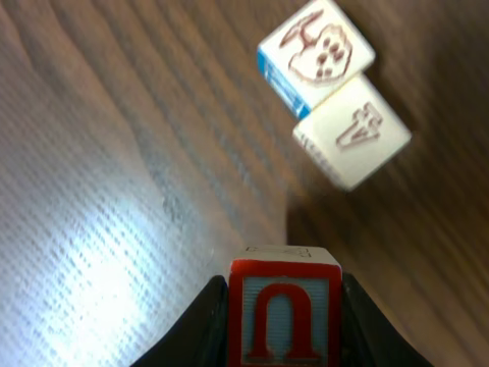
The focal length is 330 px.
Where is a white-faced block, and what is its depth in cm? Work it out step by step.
Pixel: (315, 52)
Edge pixels: (285, 21), (338, 88)
Apparent span = √((338 − 285)² + (88 − 21)²) = 85 px
Actual span ≈ 3.0 cm
Distance = focal length × actual span ÷ apparent span = 330 × 3.0 ÷ 85 = 11.6 cm
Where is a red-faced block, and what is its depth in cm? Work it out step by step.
Pixel: (285, 276)
Edge pixels: (229, 306), (339, 306)
Apparent span = 339 − 229 = 110 px
Actual span ≈ 2.7 cm
Distance = focal length × actual span ÷ apparent span = 330 × 2.7 ÷ 110 = 8.1 cm
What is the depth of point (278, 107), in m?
0.145
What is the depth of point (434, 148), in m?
0.148
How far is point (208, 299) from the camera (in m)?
0.077
